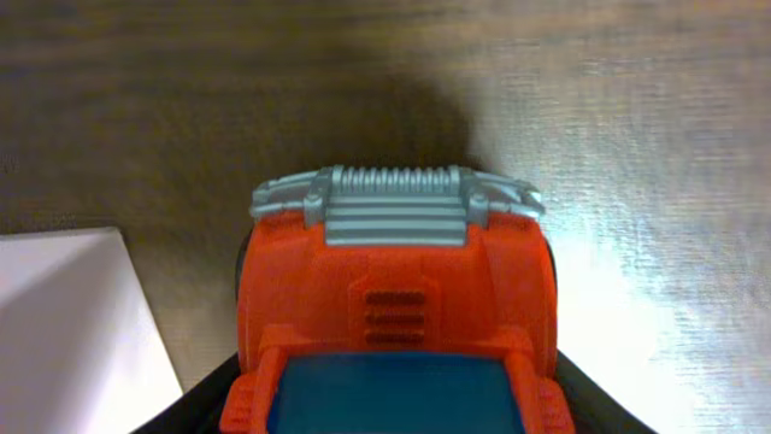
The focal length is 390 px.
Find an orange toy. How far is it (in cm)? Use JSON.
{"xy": [349, 293], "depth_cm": 6.8}
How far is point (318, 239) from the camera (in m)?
0.071
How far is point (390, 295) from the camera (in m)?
0.068
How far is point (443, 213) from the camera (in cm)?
7.3
